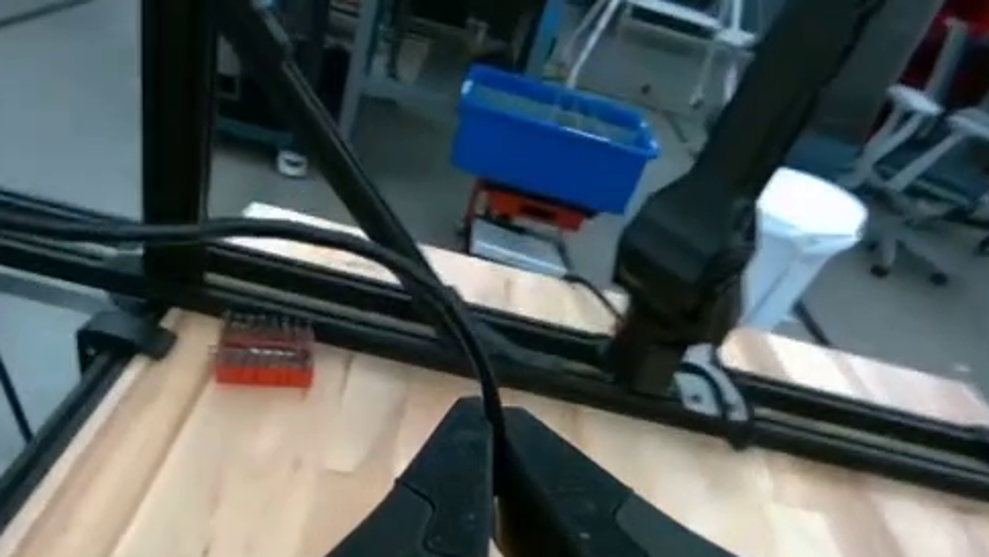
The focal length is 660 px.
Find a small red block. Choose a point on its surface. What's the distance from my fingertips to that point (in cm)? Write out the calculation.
Where the fingertips would meet: at (495, 430), depth ~ 10.9 cm
Small red block: at (262, 351), depth ~ 44.5 cm
Ahead = object depth - fingertip depth = 44.5 - 10.9 = 33.6 cm
Right of the fingertips ~ -12.5 cm
Down from the fingertips ~ 0.5 cm
Distance = sqrt(ahead**2 + right**2 + down**2) = sqrt(33.6**2 + (-12.5)**2 + 0.5**2) = 35.9 cm
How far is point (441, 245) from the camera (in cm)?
219.5
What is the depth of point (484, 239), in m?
2.069
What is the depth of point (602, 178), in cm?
183.3
